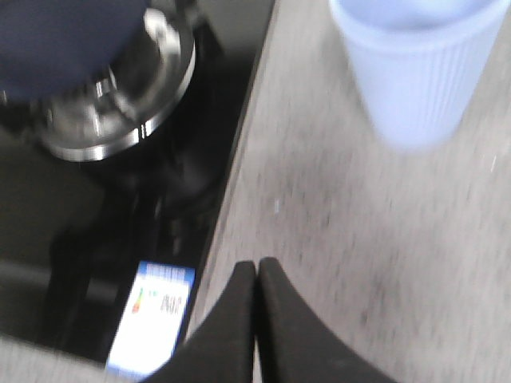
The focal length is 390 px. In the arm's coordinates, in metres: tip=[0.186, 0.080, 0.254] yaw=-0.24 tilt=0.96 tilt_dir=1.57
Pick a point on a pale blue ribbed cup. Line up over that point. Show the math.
Pale blue ribbed cup: at (411, 65)
Spot straight below the gripper: (338, 353)
Offset right in the picture ≈ 0.066 m
Offset up in the picture ≈ 0.105 m
Picture right, in the arm's axes = (cos(yaw), sin(yaw)) = (cos(-0.24), sin(-0.24)) = (0.971, -0.238)
Picture up, in the arm's axes = (-sin(yaw), cos(yaw)) = (0.238, 0.971)
Move = offset right × picture right + offset up × picture up = 0.066 × (0.971, -0.238) + 0.105 × (0.238, 0.971) = (0.089, 0.086) m
Target = tip + move = (0.186, 0.080) + (0.089, 0.086) = (0.275, 0.166) m
Length of the move = √(0.089² + 0.086²) = 0.124 m
Lined up before the move (within 0.02 m)? 0.124 ≥ 0.02, so no
